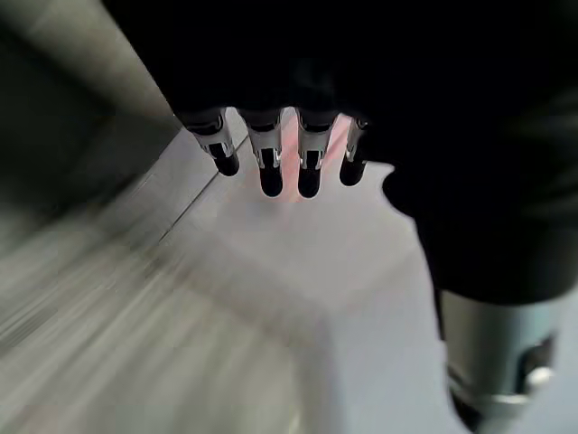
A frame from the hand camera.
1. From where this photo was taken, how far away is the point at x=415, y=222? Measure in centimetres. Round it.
Close to 7 cm.
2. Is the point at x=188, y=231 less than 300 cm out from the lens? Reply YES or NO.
YES.
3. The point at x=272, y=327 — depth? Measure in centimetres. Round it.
That's 112 cm.
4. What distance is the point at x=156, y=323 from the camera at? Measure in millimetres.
Depth: 783 mm.
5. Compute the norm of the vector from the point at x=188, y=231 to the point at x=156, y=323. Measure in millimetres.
About 434 mm.
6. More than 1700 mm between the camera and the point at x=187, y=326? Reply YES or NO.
NO.
